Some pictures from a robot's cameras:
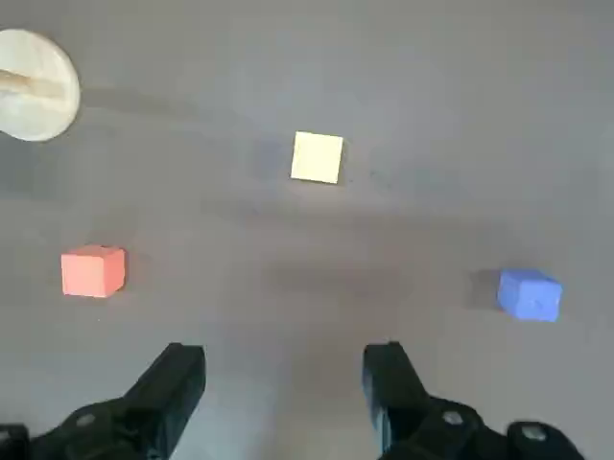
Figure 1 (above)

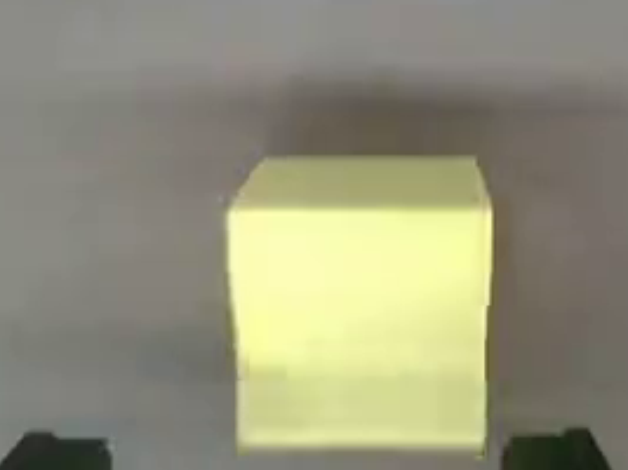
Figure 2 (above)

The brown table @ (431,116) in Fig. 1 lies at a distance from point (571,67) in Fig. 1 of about 20 cm.
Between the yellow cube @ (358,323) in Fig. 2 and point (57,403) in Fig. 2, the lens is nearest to the yellow cube @ (358,323) in Fig. 2.
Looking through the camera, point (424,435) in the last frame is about 22 cm away.
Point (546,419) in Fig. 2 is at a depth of 28 cm.
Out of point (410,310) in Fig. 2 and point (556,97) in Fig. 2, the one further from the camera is point (556,97) in Fig. 2.
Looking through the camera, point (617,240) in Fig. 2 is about 26 cm away.
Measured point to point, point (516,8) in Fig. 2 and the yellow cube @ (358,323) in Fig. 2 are 10 cm apart.
